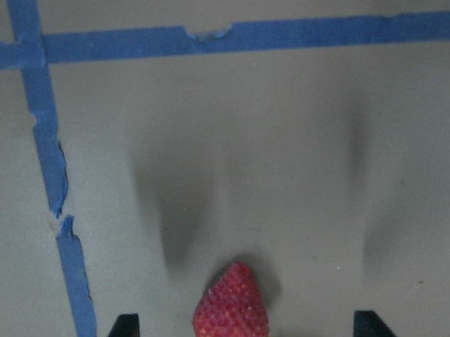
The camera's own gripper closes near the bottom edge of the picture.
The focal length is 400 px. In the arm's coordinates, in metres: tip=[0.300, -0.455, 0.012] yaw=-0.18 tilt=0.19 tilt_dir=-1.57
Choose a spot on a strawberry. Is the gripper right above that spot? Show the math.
Strawberry: pixel (229, 318)
Where the gripper would land: (244, 325)
Gap right in the image ≈ -0.007 m
Gap up in the image ≈ 0.007 m
Image right, in the arm's axes = (cos(yaw), sin(yaw)) = (cos(-0.18), sin(-0.18)) = (0.984, -0.179)
Image up, in the arm's axes = (-sin(yaw), cos(yaw)) = (0.179, 0.984)
Move = gap right × image right + gap up × image up = -0.007 × (0.984, -0.179) + 0.007 × (0.179, 0.984) = (-0.006, 0.008) m
New position = tip + move = (0.300, -0.455) + (-0.006, 0.008) = (0.294, -0.447) m
Length of the move = √((-0.006)² + 0.008²) = 0.010 m
Lined up (within 0.02 m)? 0.010 < 0.02, so yes
